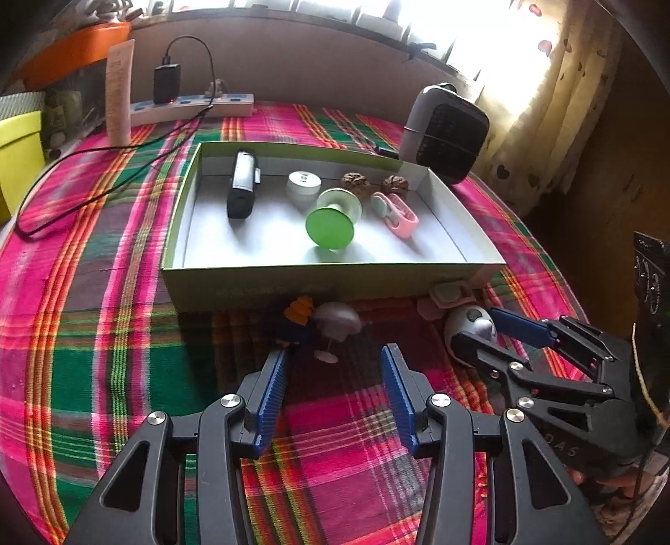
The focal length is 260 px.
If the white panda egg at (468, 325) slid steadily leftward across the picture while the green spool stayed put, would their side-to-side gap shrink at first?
yes
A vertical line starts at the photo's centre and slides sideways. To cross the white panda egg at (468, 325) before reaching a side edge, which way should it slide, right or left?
right
